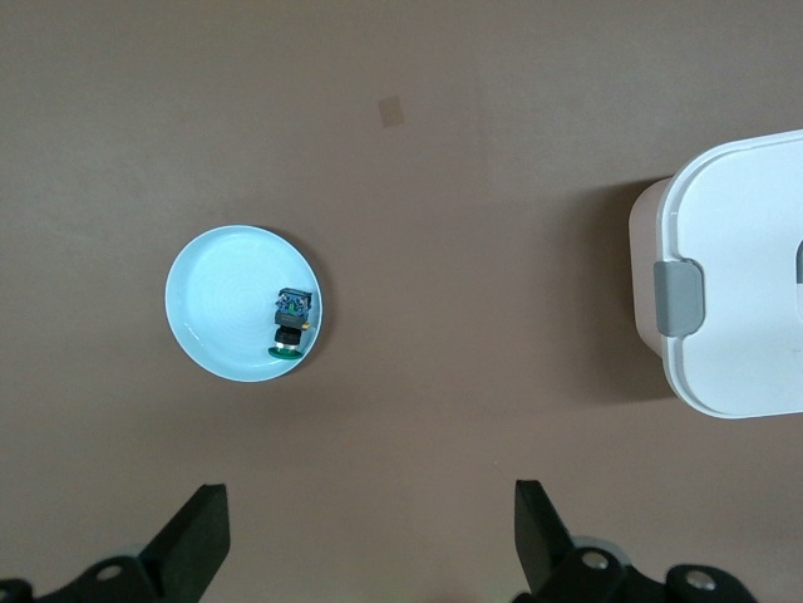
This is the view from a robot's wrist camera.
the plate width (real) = 19 centimetres
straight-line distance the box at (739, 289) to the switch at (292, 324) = 43 centimetres
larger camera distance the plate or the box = The plate
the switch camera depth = 55 centimetres
